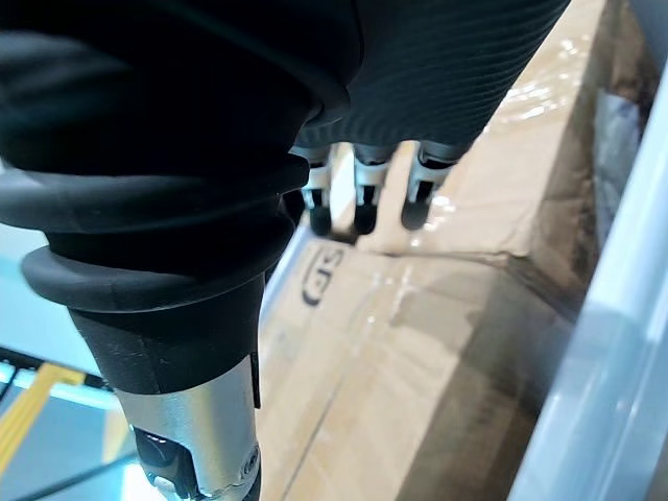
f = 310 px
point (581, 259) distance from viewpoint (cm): 21.7
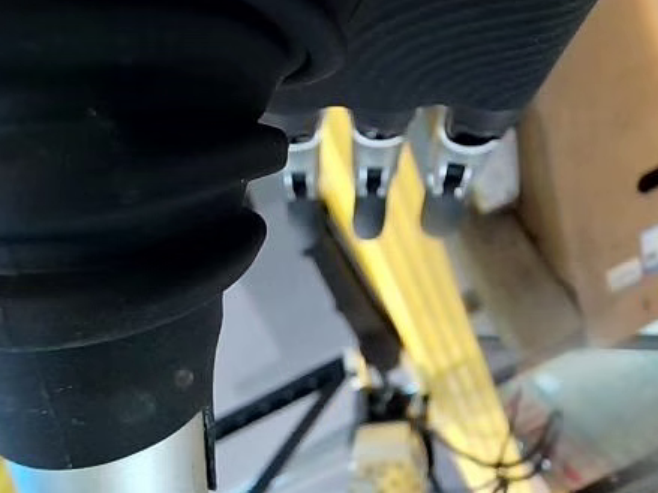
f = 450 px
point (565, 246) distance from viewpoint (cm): 60.8
